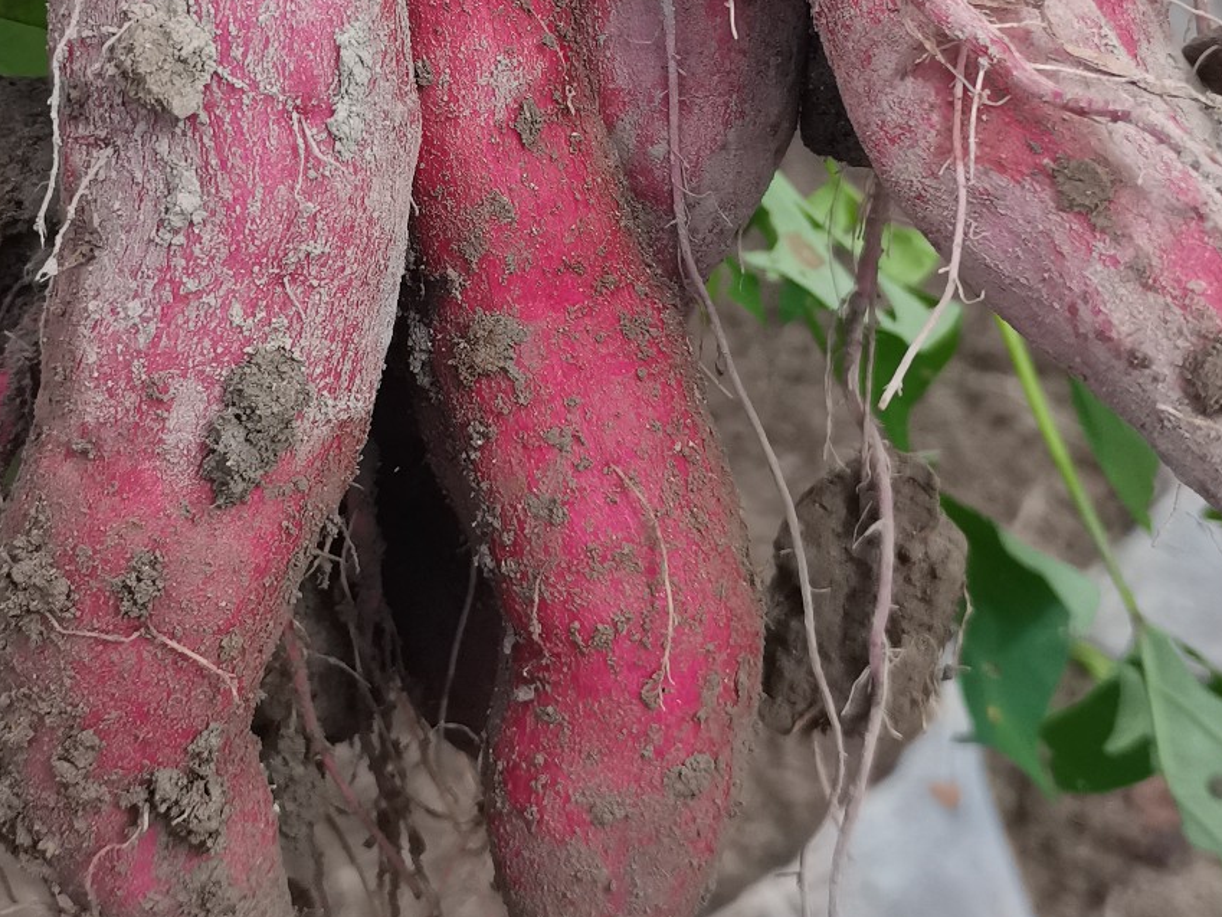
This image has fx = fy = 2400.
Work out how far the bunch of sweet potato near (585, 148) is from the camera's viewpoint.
9.9 inches
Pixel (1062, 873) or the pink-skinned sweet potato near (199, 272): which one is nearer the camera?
the pink-skinned sweet potato near (199, 272)
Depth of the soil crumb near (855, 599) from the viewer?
10.2 inches
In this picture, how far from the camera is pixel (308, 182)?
9.1 inches
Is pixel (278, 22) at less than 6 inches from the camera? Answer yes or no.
no
